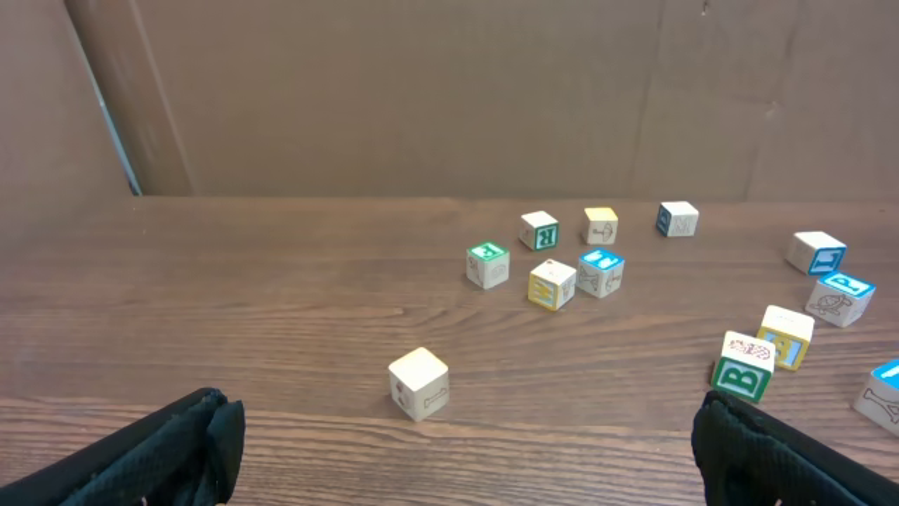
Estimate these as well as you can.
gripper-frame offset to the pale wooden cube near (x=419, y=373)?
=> Left 0.8 in, down 5.0 in and forward 6.4 in
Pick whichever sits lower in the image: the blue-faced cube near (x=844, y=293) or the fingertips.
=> The fingertips
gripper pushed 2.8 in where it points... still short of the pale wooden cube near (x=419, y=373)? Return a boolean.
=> True
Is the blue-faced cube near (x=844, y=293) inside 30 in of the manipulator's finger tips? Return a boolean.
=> True
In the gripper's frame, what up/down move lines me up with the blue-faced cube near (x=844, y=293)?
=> Down 4.4 in
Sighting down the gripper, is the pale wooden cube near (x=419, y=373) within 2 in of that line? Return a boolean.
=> False
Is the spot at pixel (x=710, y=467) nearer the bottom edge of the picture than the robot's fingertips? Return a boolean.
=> True
